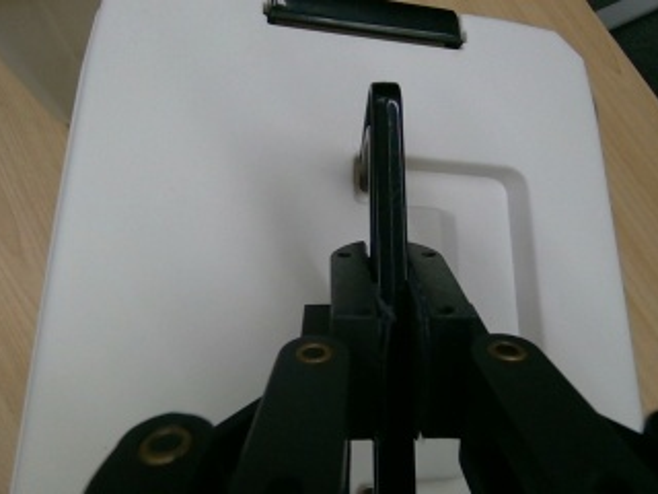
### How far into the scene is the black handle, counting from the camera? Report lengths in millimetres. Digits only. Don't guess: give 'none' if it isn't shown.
94

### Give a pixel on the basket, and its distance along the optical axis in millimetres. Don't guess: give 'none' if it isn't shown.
none

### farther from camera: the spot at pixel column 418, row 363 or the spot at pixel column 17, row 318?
spot at pixel column 17, row 318

